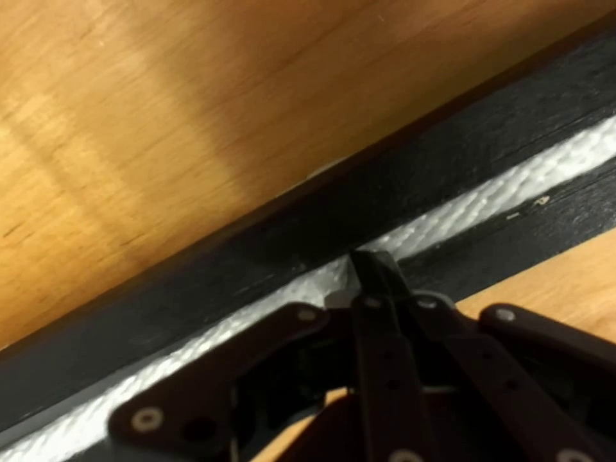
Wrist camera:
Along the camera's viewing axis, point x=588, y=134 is 15.4 centimeters out.
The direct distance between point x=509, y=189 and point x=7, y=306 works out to 23.3 centimeters.
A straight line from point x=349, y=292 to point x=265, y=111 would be 8.7 centimeters long.
